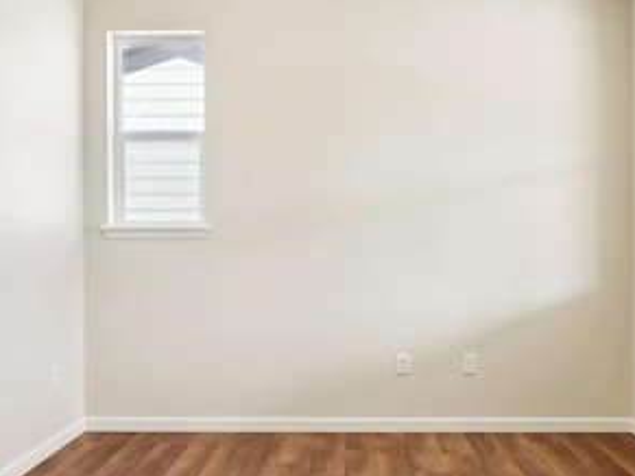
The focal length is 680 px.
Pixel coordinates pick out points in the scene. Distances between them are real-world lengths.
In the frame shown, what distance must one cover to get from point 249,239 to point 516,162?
65.1 inches

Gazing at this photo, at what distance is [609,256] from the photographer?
158 inches

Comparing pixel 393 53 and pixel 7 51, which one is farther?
pixel 393 53

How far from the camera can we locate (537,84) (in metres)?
4.06

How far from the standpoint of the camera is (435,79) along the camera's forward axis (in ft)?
13.4

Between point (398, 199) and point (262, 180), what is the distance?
82 centimetres

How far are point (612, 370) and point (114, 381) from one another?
118 inches

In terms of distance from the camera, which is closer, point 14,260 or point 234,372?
point 14,260

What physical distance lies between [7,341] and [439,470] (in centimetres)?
214

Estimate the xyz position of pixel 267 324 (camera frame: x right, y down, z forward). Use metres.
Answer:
(-0.29, 0.52, 4.07)

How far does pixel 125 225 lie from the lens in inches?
163

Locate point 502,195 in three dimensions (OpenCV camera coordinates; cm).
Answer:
(111, -25, 403)

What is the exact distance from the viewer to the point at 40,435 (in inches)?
139

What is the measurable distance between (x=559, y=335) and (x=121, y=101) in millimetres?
3023

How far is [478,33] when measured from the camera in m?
4.08

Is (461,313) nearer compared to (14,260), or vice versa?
(14,260)

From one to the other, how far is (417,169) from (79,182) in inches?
79.0

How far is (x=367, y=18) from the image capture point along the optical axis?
13.5 ft

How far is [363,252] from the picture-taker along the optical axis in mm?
4056

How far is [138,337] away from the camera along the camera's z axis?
4.11m

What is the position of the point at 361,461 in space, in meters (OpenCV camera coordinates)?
(0.23, 1.15, 3.41)
